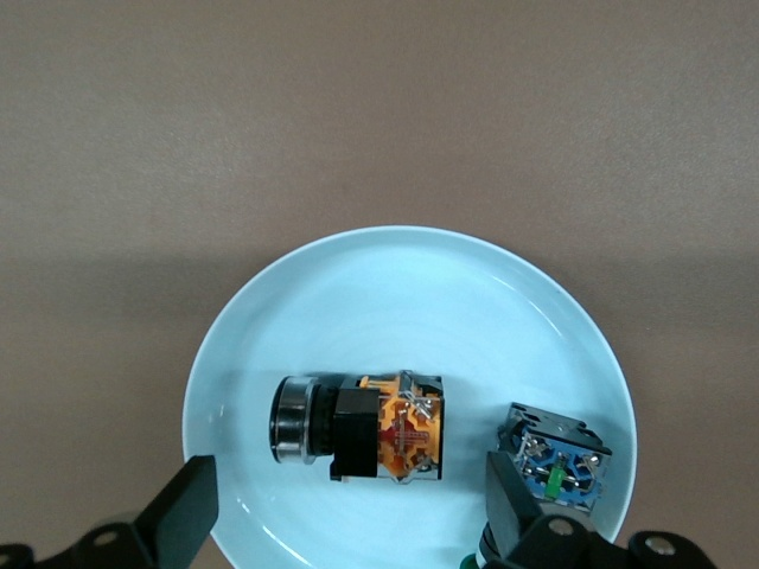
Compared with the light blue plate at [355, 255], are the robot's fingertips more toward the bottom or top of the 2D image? bottom
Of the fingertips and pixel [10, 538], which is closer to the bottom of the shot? pixel [10, 538]
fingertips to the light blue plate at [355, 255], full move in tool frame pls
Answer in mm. left: 1 mm, up: 74 mm and forward: 33 mm
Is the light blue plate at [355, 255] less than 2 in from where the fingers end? no
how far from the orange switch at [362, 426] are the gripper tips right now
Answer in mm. about 15 mm
